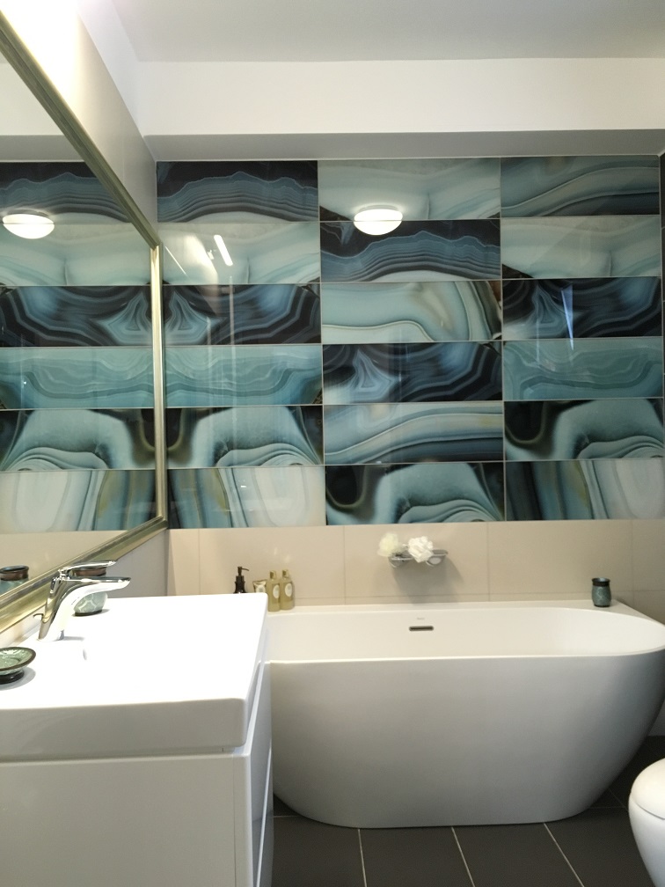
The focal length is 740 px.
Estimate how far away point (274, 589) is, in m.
2.978
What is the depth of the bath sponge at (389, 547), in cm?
303.5
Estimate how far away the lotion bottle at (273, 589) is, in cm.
300.1
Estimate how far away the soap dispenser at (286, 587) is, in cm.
302.8
